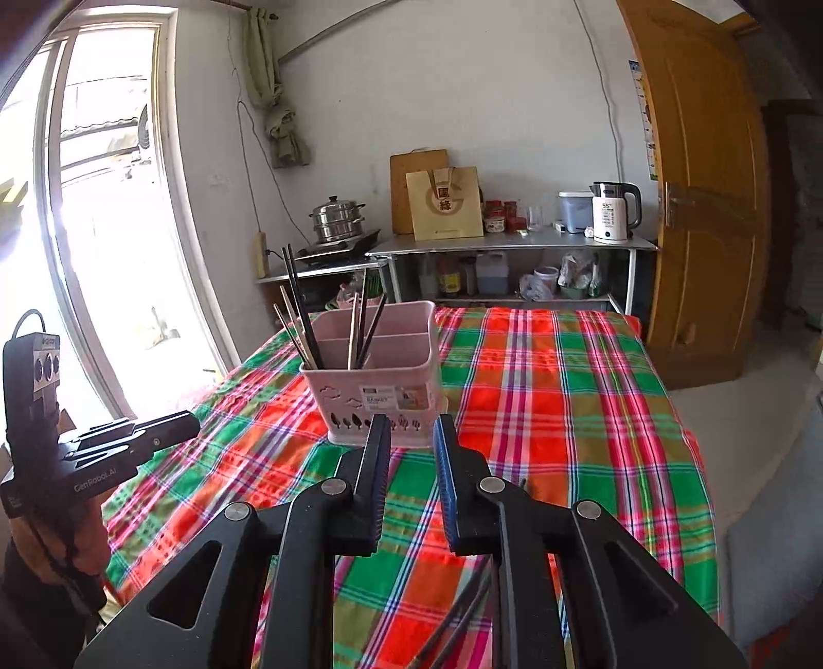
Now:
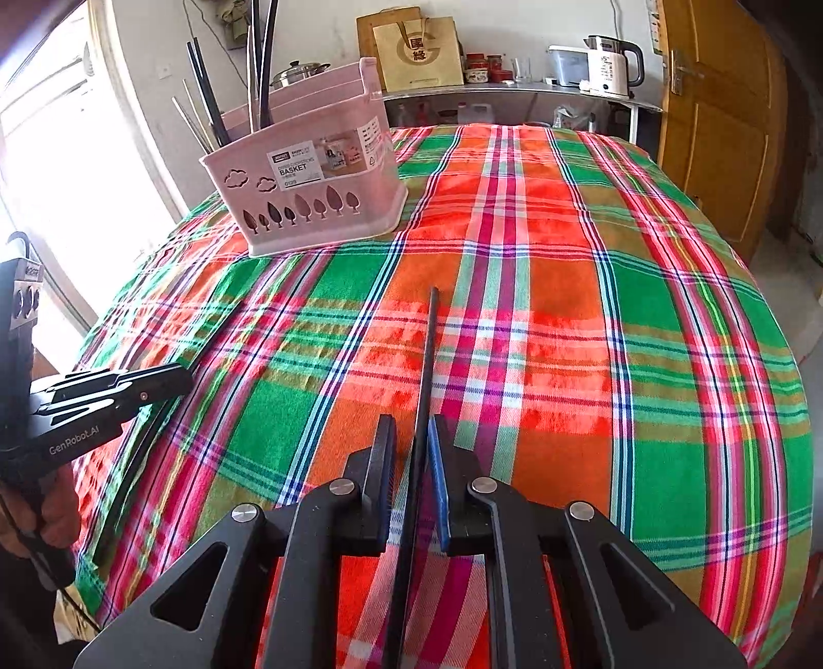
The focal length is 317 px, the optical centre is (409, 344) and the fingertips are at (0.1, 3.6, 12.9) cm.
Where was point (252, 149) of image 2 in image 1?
[347, 380]
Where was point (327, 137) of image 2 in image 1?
[405, 386]
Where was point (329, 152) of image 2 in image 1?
[405, 395]
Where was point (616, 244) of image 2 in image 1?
[585, 457]
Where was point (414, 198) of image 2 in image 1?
[453, 410]
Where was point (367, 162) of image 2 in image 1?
[429, 403]
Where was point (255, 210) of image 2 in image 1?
[341, 414]
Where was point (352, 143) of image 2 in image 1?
[421, 393]
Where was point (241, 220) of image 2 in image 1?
[327, 416]
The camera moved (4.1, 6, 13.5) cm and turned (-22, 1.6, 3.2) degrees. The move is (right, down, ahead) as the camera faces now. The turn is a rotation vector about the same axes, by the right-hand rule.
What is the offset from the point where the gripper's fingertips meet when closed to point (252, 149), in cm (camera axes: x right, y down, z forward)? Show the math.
Same point in image 1: (347, 380)
Lens distortion: too large to triangulate
Depth ≈ 17.9 cm
Right of the camera ≈ -11.5 cm
Down from the camera ≈ -14.4 cm
Offset = (right, down, depth) - fingertips = (-11.5, -14.4, 17.9) - (0.1, 3.6, 12.9) = (-11.6, -18.0, 5.0) cm
Would the fingertips close on that exact spot? no
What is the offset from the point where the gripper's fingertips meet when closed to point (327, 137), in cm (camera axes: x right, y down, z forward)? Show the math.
Same point in image 1: (405, 386)
Lens distortion: too large to triangulate
Depth ≈ 17.3 cm
Right of the camera ≈ -5.5 cm
Down from the camera ≈ -13.9 cm
Offset = (right, down, depth) - fingertips = (-5.5, -13.9, 17.3) - (0.1, 3.6, 12.9) = (-5.6, -17.5, 4.4) cm
Would the fingertips close on that exact spot? no
